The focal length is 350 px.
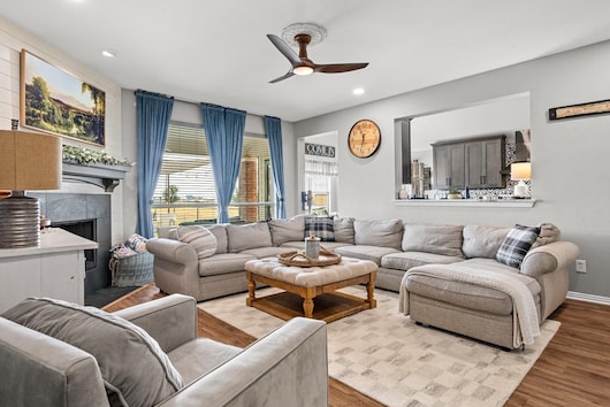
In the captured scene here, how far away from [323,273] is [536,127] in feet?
9.76

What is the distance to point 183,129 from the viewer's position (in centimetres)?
543

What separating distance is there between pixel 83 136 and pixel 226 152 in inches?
85.2

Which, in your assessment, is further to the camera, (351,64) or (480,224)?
(480,224)

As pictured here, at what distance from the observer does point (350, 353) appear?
248cm

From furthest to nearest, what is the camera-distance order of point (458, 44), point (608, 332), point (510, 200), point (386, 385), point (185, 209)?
point (185, 209), point (510, 200), point (458, 44), point (608, 332), point (386, 385)

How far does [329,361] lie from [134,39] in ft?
10.8

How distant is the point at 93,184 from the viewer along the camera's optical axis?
13.4 ft

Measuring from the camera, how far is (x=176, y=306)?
62.1 inches

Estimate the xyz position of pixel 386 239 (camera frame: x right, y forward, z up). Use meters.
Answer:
(1.08, 4.71, -0.48)

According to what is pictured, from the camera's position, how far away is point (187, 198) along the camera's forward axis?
550 cm

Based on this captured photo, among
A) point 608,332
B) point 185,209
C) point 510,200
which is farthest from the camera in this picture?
point 185,209

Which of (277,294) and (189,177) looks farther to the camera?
(189,177)

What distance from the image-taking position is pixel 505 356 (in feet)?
7.96

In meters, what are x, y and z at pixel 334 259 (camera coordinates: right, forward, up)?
(0.28, 3.41, -0.54)

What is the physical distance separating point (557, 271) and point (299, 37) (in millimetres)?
3100

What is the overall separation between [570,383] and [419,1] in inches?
108

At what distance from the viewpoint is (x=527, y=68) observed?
3.96 metres

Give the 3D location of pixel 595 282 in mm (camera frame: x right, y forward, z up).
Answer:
(2940, 3623, -796)

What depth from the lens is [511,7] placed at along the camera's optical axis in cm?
279

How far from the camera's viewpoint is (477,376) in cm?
217

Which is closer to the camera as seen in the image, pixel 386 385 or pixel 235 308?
pixel 386 385

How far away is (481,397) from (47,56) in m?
4.54
